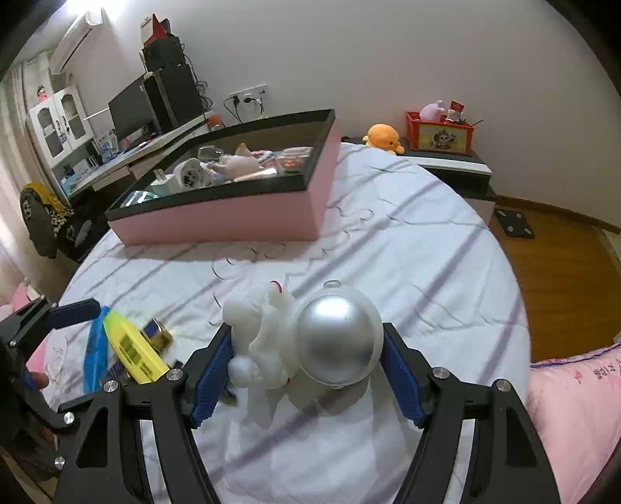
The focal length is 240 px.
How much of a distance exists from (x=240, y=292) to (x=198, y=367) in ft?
0.305

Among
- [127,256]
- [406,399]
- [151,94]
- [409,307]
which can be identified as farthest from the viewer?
[151,94]

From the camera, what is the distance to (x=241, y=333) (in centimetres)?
9.9

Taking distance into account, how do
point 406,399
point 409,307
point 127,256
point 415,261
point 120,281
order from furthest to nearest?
point 127,256 > point 120,281 > point 415,261 > point 409,307 > point 406,399

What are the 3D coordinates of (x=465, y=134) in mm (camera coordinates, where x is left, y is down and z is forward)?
(-747, -614, 807)

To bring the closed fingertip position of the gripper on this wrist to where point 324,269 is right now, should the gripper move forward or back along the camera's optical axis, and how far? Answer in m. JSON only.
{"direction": "forward", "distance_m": 0.037}

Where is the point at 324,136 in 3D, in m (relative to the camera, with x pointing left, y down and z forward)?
(-0.019, -0.131, 0.217)

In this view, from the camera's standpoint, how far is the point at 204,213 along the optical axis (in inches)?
7.61

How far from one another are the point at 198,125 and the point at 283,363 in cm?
139.2

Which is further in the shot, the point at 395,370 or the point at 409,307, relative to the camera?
the point at 409,307

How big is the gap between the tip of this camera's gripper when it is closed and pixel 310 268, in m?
0.053

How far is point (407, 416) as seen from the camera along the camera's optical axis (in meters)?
0.068

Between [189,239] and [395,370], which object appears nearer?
[395,370]

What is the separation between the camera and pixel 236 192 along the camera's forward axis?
17.2 cm

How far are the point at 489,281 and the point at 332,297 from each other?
4.74 inches

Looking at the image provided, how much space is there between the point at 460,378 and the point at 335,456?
0.075 meters

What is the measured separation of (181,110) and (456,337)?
142.4cm

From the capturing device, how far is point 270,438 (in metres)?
0.097

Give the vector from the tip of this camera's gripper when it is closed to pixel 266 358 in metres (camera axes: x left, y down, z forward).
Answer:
(0.017, 0.002, -0.036)

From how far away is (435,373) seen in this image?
0.232 feet

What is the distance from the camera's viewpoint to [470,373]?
0.096 metres

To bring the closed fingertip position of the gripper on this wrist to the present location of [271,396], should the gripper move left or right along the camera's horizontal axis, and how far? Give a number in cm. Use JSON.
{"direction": "left", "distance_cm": 1.9}

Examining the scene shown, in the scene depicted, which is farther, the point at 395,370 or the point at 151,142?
the point at 151,142

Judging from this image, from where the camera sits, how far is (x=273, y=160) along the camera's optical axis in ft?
0.819

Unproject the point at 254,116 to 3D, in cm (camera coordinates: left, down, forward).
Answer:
(29.3, -85.9, 116.0)

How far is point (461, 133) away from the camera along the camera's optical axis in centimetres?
81.0

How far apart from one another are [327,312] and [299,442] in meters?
0.068
